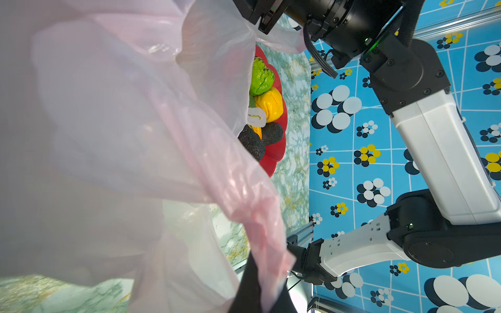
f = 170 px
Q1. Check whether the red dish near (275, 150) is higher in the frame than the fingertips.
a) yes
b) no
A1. a

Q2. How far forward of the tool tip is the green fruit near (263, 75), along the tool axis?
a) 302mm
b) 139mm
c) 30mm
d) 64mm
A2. a

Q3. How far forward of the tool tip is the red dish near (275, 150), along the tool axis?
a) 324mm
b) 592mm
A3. a

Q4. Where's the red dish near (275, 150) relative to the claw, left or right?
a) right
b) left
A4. a

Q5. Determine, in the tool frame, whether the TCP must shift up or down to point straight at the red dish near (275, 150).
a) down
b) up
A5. a

